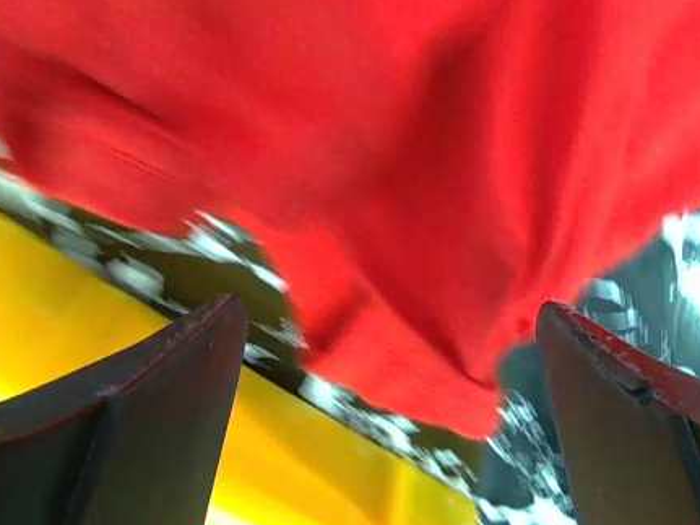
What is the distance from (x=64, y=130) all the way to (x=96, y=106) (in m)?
0.01

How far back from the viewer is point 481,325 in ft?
0.60

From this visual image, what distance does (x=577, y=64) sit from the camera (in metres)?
0.14

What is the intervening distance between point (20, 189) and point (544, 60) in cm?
16.1

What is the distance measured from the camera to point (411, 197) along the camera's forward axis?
170 mm

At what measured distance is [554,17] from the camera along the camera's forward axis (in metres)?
0.13

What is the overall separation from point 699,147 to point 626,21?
4.1 cm

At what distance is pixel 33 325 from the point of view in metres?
0.19

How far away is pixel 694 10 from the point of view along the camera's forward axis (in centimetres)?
12.7

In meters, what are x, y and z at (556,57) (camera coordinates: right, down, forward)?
(0.047, -0.046, 0.138)

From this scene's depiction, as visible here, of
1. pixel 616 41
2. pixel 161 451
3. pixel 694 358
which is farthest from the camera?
pixel 694 358

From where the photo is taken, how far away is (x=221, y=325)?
133mm

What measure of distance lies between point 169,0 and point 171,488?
110mm

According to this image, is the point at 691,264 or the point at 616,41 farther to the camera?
the point at 691,264

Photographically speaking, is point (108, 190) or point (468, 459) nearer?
point (108, 190)

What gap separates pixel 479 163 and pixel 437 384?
0.253 ft

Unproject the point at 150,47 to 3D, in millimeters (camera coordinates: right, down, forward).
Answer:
(-50, -54, 159)

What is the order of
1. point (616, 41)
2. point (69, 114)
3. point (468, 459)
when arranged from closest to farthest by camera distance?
point (616, 41) → point (69, 114) → point (468, 459)

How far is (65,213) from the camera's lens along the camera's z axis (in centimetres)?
20.6

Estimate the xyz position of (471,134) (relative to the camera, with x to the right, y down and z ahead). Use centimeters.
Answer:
(3.0, -3.2, 15.3)

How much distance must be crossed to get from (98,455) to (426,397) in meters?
0.14

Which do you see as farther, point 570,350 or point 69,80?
point 69,80

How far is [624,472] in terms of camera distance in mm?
94
